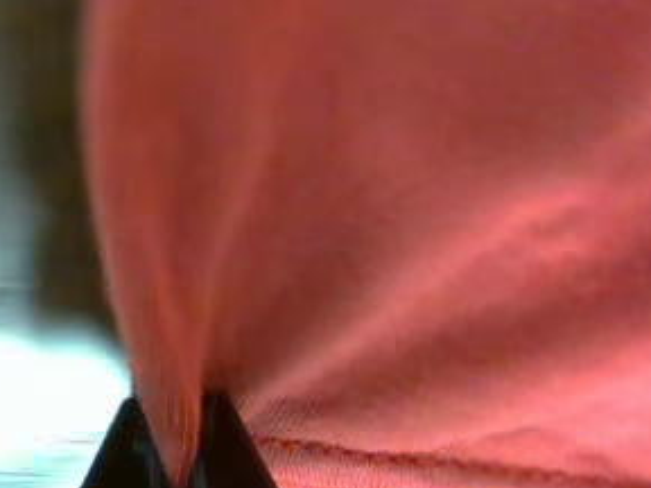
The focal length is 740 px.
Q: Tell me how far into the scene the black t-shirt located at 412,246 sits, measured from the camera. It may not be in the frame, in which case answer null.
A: null
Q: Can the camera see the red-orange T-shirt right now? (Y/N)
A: Y
